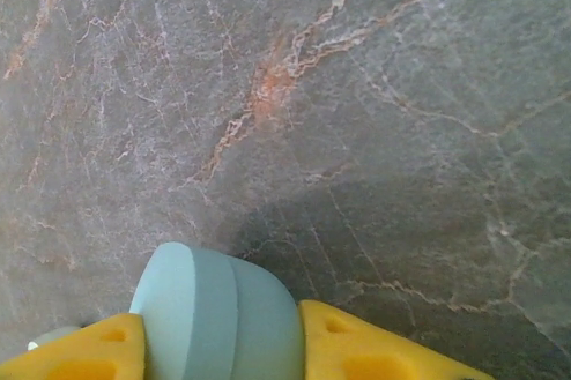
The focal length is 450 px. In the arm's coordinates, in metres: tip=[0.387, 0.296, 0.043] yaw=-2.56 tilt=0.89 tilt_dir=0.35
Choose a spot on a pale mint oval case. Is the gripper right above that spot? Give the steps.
Pale mint oval case: pixel (222, 320)
Where the gripper would land: (296, 294)
Offset right in the picture ≈ 0.012 m (measured in the arm's xy plane; from this camera angle, the point appears left of the landing spot)
Offset up in the picture ≈ 0.015 m (measured in the arm's xy plane; from this camera angle, the point appears below the landing spot)
Picture right, in the arm's axes = (cos(yaw), sin(yaw)) = (cos(-2.56), sin(-2.56)) = (-0.836, -0.549)
Picture up, in the arm's axes = (-sin(yaw), cos(yaw)) = (0.549, -0.836)
Move = offset right * picture right + offset up * picture up = 0.012 * (-0.836, -0.549) + 0.015 * (0.549, -0.836) = (-0.002, -0.019) m
Goal = tip + move = (0.387, 0.296) + (-0.002, -0.019) = (0.385, 0.277) m
Length of the move = sqrt((-0.002)^2 + (-0.019)^2) = 0.019 m
Lined up (within 0.02 m)? 0.019 < 0.02, so yes
